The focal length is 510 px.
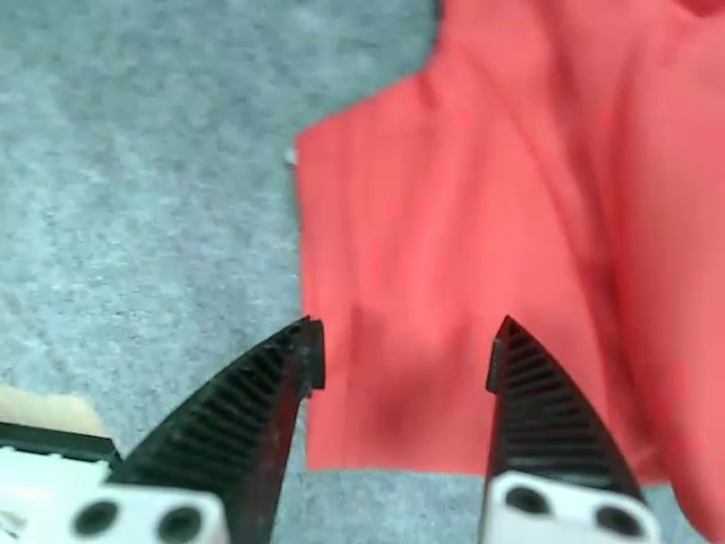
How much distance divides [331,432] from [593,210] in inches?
3.95

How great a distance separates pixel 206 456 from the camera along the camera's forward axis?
8.8 centimetres

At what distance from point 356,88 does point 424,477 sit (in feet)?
0.423

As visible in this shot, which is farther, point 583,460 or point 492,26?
point 492,26

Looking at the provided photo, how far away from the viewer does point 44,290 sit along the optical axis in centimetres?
14.9

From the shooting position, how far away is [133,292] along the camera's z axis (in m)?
0.150

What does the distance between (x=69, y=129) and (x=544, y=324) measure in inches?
5.34

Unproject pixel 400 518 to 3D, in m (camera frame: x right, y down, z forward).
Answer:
(0.016, 0.092, 0.186)

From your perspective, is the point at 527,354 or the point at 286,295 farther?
the point at 286,295

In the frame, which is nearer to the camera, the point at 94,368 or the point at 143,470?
the point at 143,470

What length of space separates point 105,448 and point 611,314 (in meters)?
0.163

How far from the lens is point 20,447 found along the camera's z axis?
171 mm

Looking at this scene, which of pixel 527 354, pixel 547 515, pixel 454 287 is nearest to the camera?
pixel 547 515

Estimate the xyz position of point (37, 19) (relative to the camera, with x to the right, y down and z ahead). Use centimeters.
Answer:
(-7.6, -5.8, 12.3)

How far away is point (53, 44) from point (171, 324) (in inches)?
3.12

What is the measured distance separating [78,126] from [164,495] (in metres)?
0.099

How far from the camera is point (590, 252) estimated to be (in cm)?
13.9

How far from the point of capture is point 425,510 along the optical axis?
18.4 cm

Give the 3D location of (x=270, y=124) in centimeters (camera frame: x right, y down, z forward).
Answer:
(-2.2, -3.6, 13.3)

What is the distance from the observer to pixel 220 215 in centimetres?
14.1

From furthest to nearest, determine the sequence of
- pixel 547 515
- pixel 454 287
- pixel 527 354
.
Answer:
pixel 454 287 > pixel 527 354 > pixel 547 515

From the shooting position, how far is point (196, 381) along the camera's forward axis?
0.162 meters

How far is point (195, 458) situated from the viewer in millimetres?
87
